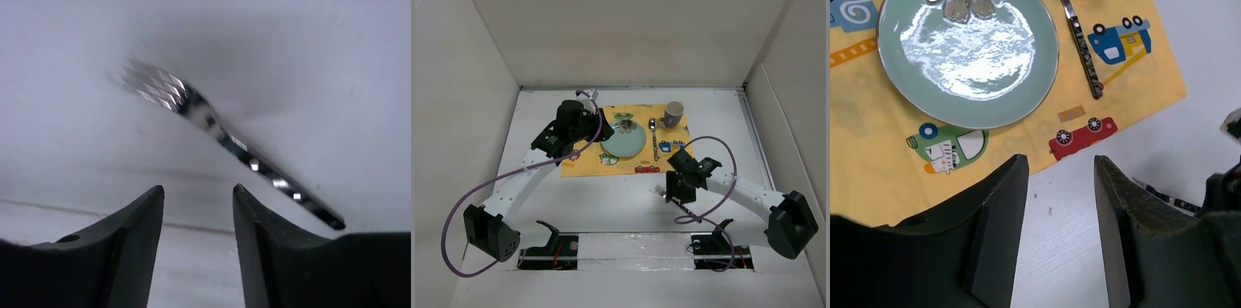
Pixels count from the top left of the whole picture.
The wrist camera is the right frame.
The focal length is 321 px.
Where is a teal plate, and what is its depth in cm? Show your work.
Location: (967, 48)
Edge pixels: (884, 1), (1051, 85)
Apparent size = sqrt((1051 - 884)**2 + (85 - 1)**2) = 187 px
Physical size ~ 19.8 cm
Depth = focal length * physical size / apparent size = 321 * 19.8 / 187 = 34.0 cm
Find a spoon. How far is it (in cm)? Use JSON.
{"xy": [1073, 24], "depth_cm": 43.1}
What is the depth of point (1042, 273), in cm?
38.8
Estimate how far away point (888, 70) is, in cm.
31.8
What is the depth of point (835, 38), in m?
0.315
